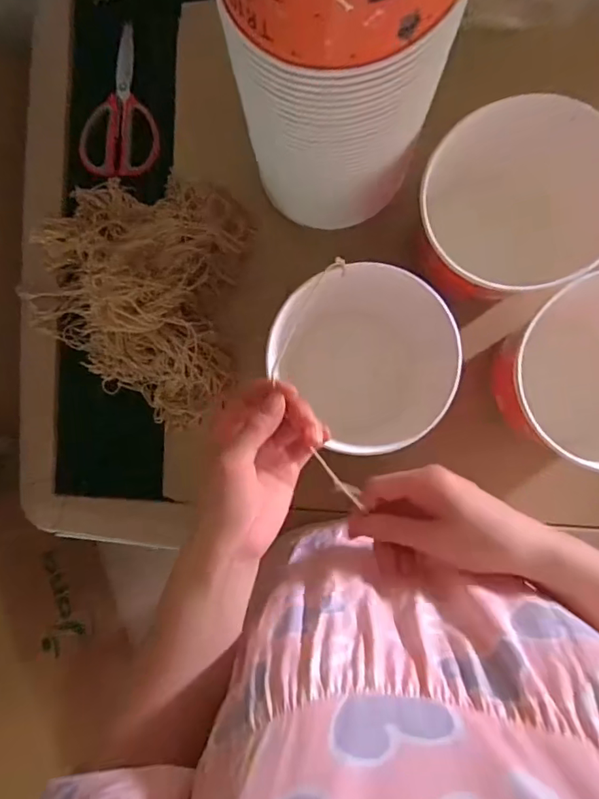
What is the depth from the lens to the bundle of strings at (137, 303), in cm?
57.9
